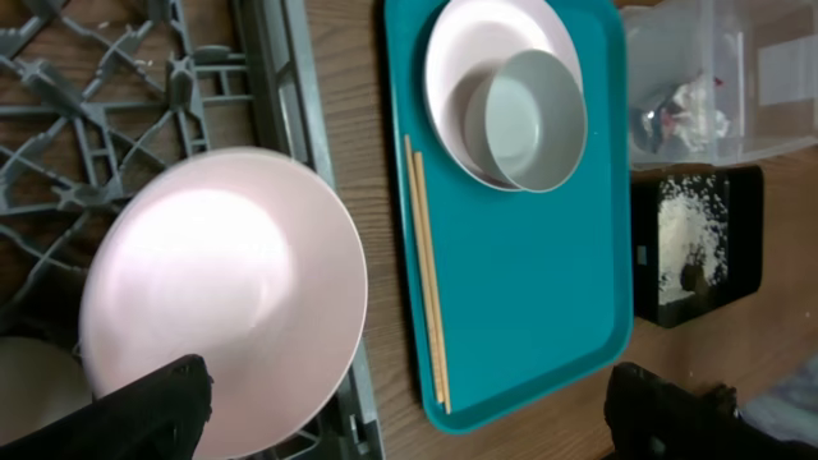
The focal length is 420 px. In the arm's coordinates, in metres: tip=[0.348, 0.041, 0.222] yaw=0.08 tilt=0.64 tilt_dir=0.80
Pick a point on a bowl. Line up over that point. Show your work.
Bowl: pixel (527, 116)
Spot straight below the gripper: (285, 289)
Error right in the image ≈ 0.256 m
Error up in the image ≈ 0.132 m
Image right, in the arm's axes = (cos(yaw), sin(yaw)) = (cos(0.08), sin(0.08)) = (0.997, 0.080)
Image up, in the arm's axes = (-sin(yaw), cos(yaw)) = (-0.080, 0.997)
Move = error right × image right + error up × image up = 0.256 × (0.997, 0.080) + 0.132 × (-0.080, 0.997) = (0.245, 0.152) m
Goal = tip + move = (0.348, 0.041) + (0.245, 0.152) = (0.593, 0.193) m
Length of the move = √(0.245² + 0.152²) = 0.288 m
Already lined up (within 0.02 m)? 0.288 ≥ 0.02, so no
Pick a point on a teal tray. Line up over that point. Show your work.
Teal tray: pixel (532, 249)
Spot straight below the gripper: (285, 289)
Error right in the image ≈ 0.277 m
Error up in the image ≈ -0.001 m
Image right, in the arm's axes = (cos(yaw), sin(yaw)) = (cos(0.08), sin(0.08)) = (0.997, 0.080)
Image up, in the arm's axes = (-sin(yaw), cos(yaw)) = (-0.080, 0.997)
Move = error right × image right + error up × image up = 0.277 × (0.997, 0.080) + (-0.001) × (-0.080, 0.997) = (0.276, 0.021) m
Goal = tip + move = (0.348, 0.041) + (0.276, 0.021) = (0.624, 0.062) m
Length of the move = √(0.276² + 0.021²) = 0.277 m
Already lined up (within 0.02 m)? 0.277 ≥ 0.02, so no
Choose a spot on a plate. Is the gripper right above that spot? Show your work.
Plate: pixel (487, 30)
Spot straight below the gripper: (285, 289)
Error right in the image ≈ 0.203 m
Error up in the image ≈ 0.203 m
Image right, in the arm's axes = (cos(yaw), sin(yaw)) = (cos(0.08), sin(0.08)) = (0.997, 0.080)
Image up, in the arm's axes = (-sin(yaw), cos(yaw)) = (-0.080, 0.997)
Move = error right × image right + error up × image up = 0.203 × (0.997, 0.080) + 0.203 × (-0.080, 0.997) = (0.186, 0.219) m
Goal = tip + move = (0.348, 0.041) + (0.186, 0.219) = (0.534, 0.260) m
Length of the move = √(0.186² + 0.219²) = 0.287 m
Lined up (within 0.02 m)? 0.287 ≥ 0.02, so no
